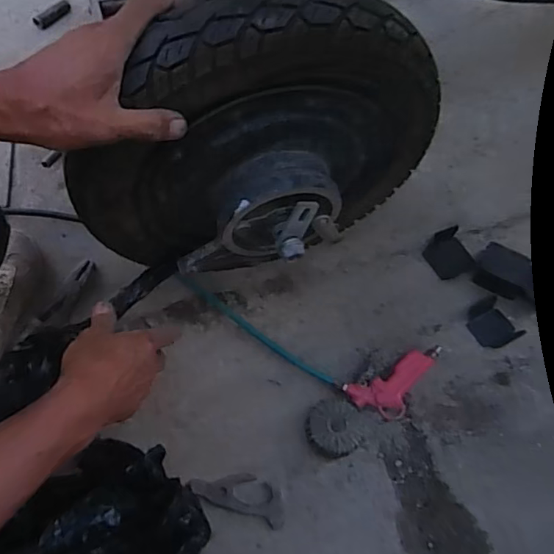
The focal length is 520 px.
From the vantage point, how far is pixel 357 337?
2.509 ft

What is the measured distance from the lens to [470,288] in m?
0.813

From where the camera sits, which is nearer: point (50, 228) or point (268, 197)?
point (268, 197)

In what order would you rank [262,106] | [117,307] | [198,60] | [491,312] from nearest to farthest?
[198,60] < [262,106] < [117,307] < [491,312]

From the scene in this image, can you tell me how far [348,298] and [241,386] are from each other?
20.9cm

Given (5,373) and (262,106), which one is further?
(5,373)

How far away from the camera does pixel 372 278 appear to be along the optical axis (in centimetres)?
81.4

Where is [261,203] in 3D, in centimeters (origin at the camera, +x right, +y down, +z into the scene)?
(-1.4, -6.8, 48.7)

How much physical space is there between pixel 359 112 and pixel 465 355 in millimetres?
428

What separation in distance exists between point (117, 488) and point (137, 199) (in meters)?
0.304

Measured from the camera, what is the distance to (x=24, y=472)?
0.363 m

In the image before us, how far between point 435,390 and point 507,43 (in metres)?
0.832

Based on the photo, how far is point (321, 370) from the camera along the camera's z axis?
733mm

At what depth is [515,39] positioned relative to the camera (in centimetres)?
115.2

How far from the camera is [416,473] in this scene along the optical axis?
0.681 metres

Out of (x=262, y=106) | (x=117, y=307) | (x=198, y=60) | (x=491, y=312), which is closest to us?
(x=198, y=60)

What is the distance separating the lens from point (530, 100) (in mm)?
1050

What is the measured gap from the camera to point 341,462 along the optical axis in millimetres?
683

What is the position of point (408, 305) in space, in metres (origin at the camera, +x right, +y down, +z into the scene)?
(0.200, 0.043, 0.800)

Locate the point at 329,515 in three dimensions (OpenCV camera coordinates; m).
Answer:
(0.065, 0.294, 0.647)

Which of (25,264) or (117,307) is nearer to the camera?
(117,307)

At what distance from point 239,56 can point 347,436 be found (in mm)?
472

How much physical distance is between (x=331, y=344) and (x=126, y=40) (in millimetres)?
497
